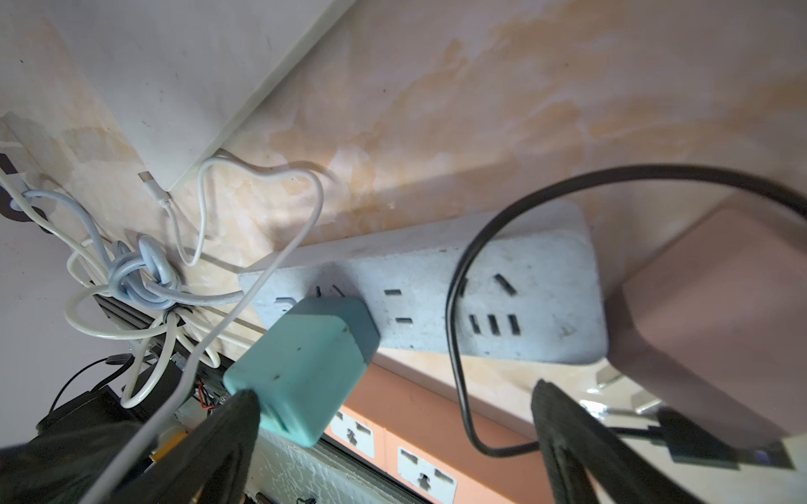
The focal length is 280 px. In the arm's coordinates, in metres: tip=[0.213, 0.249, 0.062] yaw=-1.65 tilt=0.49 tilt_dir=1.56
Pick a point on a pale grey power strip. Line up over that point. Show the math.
Pale grey power strip: at (531, 303)
Going straight down, the gripper lands at: (428, 350)
Offset right in the picture ≈ 0.031 m
Offset up in the picture ≈ 0.034 m
Picture right, in the arm's axes = (cos(yaw), sin(yaw)) = (cos(-1.65), sin(-1.65)) = (-0.079, -0.997)
Picture up, in the arm's axes = (-sin(yaw), cos(yaw)) = (0.997, -0.079)
Move = offset right * picture right + offset up * picture up = 0.031 * (-0.079, -0.997) + 0.034 * (0.997, -0.079) = (0.031, -0.034) m
Goal = tip + move = (0.213, 0.249) + (0.031, -0.034) = (0.244, 0.215) m
Length of the move = sqrt(0.031^2 + (-0.034)^2) = 0.046 m
Lined up to begin with (within 0.02 m)? 0.046 >= 0.02, so no
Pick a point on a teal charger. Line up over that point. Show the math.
Teal charger: at (304, 366)
Going straight down, the gripper lands at: (428, 350)
Offset right in the picture ≈ -0.031 m
Offset up in the picture ≈ 0.011 m (as if seen from straight overhead; perspective puts the point's pixel below the landing spot)
Picture right, in the arm's axes = (cos(yaw), sin(yaw)) = (cos(-1.65), sin(-1.65)) = (-0.079, -0.997)
Picture up, in the arm's axes = (-sin(yaw), cos(yaw)) = (0.997, -0.079)
Move = offset right * picture right + offset up * picture up = -0.031 * (-0.079, -0.997) + 0.011 * (0.997, -0.079) = (0.013, 0.030) m
Goal = tip + move = (0.213, 0.249) + (0.013, 0.030) = (0.226, 0.279) m
Length of the move = sqrt(0.013^2 + 0.030^2) = 0.033 m
Lined up to begin with (within 0.02 m)? 0.033 >= 0.02, so no
